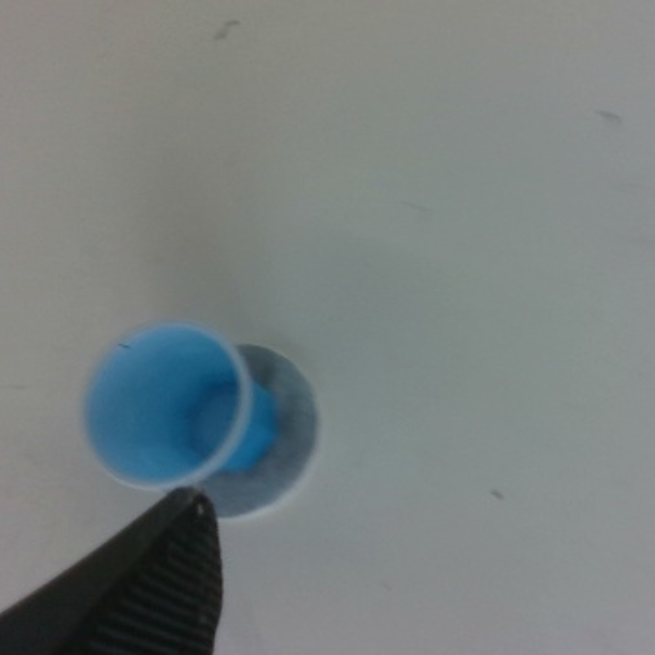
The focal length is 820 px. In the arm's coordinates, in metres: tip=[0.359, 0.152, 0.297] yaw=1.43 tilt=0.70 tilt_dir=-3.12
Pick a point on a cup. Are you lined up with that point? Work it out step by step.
Cup: at (173, 408)
Spot straight below the gripper: (522, 600)
Gap right in the picture ~ -0.161 m
Gap up in the picture ~ 0.086 m
Picture right, in the arm's axes = (cos(yaw), sin(yaw)) = (cos(1.43), sin(1.43)) = (0.140, 0.990)
Picture up, in the arm's axes = (-sin(yaw), cos(yaw)) = (-0.990, 0.140)
Move = gap right * picture right + gap up * picture up = -0.161 * (0.140, 0.990) + 0.086 * (-0.990, 0.140) = (-0.108, -0.147) m
Target = tip + move = (0.359, 0.152) + (-0.108, -0.147) = (0.251, 0.005) m
Distance to move = sqrt((-0.108)**2 + (-0.147)**2) = 0.182 m
Lined up (within 0.02 m)? 0.182 >= 0.02, so no
